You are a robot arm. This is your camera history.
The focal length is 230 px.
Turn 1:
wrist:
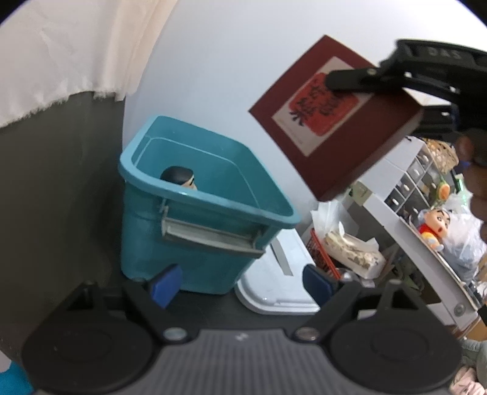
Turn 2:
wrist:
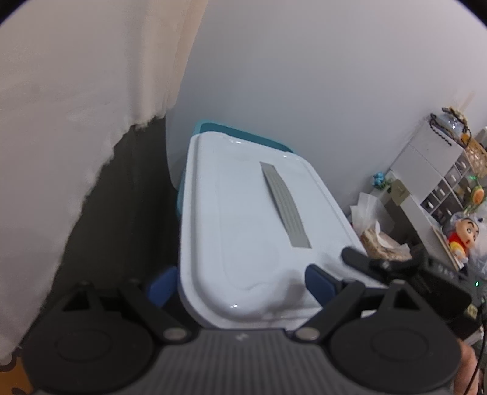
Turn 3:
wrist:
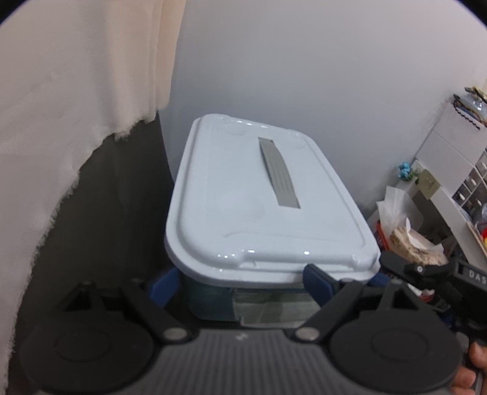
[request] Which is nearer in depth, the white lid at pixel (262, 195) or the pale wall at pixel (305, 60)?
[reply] The white lid.
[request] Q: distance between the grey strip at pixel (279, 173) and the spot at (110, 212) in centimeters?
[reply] 17.0 cm.
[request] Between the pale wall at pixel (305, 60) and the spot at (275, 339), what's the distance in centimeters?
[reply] 43.8 cm.
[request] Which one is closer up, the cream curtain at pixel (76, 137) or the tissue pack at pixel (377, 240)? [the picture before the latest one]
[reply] The cream curtain.
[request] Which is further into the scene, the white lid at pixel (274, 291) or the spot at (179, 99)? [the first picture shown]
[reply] The spot at (179, 99).
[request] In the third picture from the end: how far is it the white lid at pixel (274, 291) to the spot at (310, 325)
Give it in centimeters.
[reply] 27.7 cm.
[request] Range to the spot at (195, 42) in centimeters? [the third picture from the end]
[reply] 36.2 cm.
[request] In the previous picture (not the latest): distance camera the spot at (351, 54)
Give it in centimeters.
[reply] 34.1 cm.
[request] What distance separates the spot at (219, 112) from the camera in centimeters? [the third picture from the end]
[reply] 45.8 cm.
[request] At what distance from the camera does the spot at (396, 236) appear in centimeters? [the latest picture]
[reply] 38.3 cm.
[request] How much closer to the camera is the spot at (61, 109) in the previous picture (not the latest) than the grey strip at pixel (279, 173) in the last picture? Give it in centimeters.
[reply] 13.9 cm.
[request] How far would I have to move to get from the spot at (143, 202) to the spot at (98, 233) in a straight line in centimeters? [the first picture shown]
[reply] 15.8 cm.
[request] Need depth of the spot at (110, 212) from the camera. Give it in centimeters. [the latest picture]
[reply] 18.8 cm.
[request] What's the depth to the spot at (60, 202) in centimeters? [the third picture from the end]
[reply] 16.5 cm.
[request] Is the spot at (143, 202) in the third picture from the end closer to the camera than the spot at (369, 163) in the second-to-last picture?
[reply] Yes.
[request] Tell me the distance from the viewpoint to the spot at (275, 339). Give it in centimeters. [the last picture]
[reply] 5.7 cm.
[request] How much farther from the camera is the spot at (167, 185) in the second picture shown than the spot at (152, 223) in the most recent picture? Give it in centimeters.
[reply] 13.2 cm.
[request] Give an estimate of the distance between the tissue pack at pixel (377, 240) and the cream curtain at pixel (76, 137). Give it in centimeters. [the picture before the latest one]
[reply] 54.7 cm.
